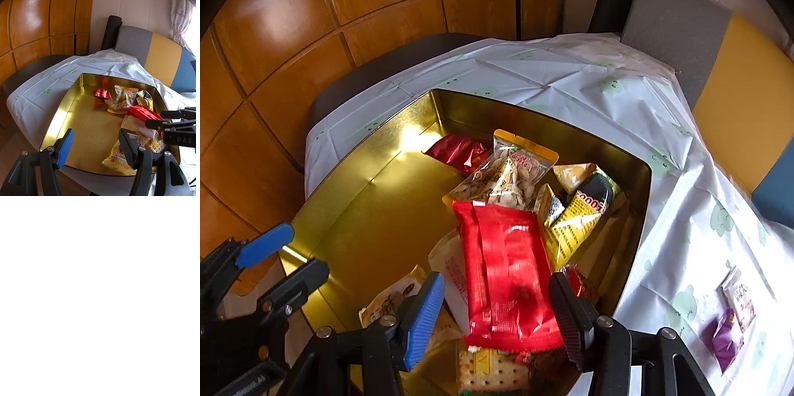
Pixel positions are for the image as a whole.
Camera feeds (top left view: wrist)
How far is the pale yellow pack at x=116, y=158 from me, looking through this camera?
approximately 14.0 centimetres

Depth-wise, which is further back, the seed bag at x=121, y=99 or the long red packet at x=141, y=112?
the seed bag

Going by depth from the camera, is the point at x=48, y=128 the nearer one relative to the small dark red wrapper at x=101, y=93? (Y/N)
Y

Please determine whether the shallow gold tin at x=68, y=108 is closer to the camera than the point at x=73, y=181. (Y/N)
N

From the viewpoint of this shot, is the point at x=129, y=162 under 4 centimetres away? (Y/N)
N

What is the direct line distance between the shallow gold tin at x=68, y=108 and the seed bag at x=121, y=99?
approximately 15.0 centimetres

